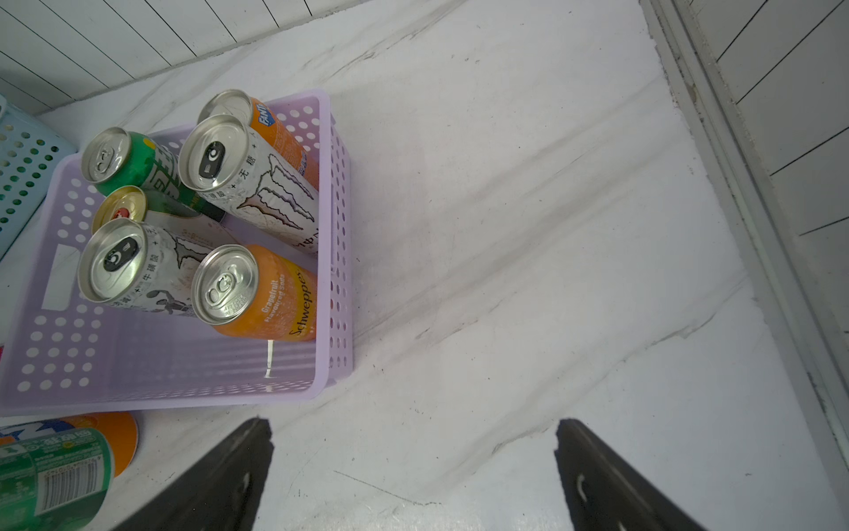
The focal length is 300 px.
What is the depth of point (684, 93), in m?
0.292
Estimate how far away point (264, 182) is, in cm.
21.0
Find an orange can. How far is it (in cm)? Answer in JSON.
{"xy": [234, 104], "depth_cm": 25.1}
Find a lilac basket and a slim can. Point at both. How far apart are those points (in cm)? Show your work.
Lilac basket: pixel (89, 356), depth ≈ 33.5 cm
Slim can: pixel (234, 168), depth ≈ 19.2 cm
Offset in the image plane ≈ 29.4 cm
Depth offset = 33.5 - 19.2 = 14.3 cm
Straight-line distance = √(offset in the image plane² + depth offset²) = √(29.4² + 14.3²) = 32.7 cm
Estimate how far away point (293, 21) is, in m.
0.459
